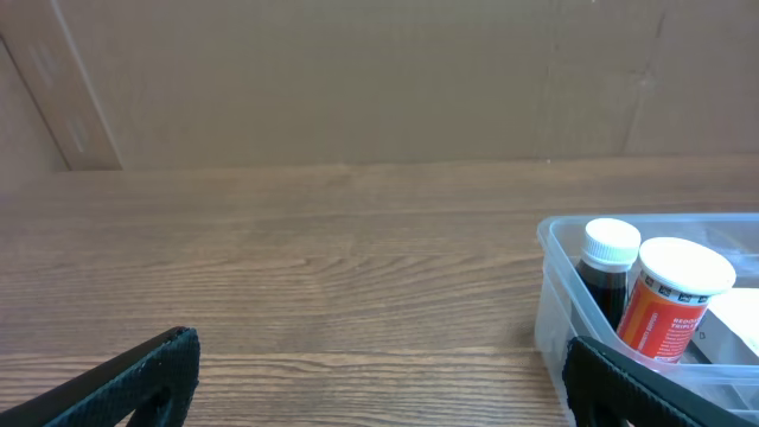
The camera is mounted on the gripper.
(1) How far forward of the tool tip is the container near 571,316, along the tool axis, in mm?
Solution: 107
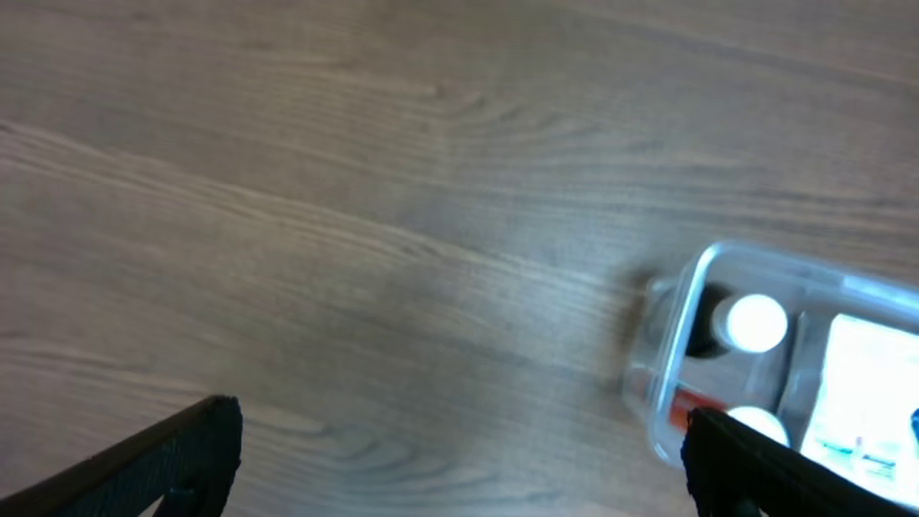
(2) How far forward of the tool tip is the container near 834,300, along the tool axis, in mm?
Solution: 233
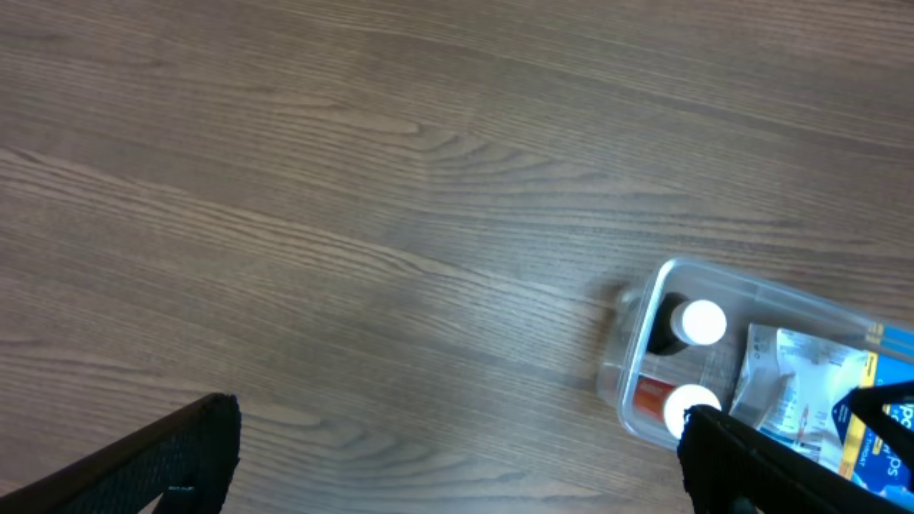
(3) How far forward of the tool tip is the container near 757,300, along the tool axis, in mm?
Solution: 294
